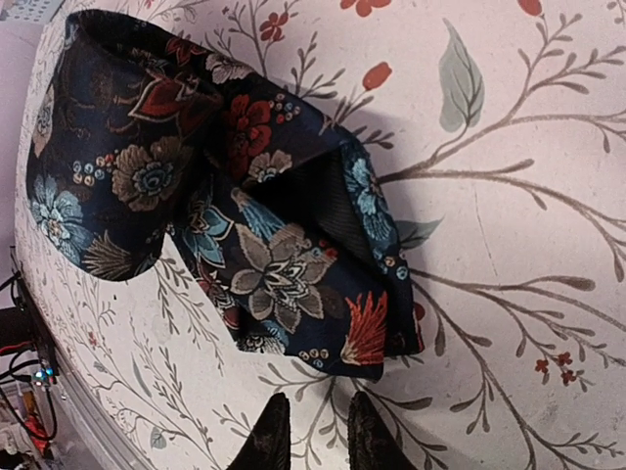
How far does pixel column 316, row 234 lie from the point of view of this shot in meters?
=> 0.087 m.
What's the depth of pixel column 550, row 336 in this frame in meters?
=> 0.066 m.
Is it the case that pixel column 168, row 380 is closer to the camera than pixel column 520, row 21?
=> No.
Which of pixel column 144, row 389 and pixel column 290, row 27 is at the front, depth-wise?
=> Pixel column 290, row 27.
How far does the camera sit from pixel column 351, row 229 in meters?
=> 0.082 m.
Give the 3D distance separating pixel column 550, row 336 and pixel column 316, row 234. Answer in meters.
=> 0.066 m.
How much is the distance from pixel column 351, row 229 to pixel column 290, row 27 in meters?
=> 0.073 m.
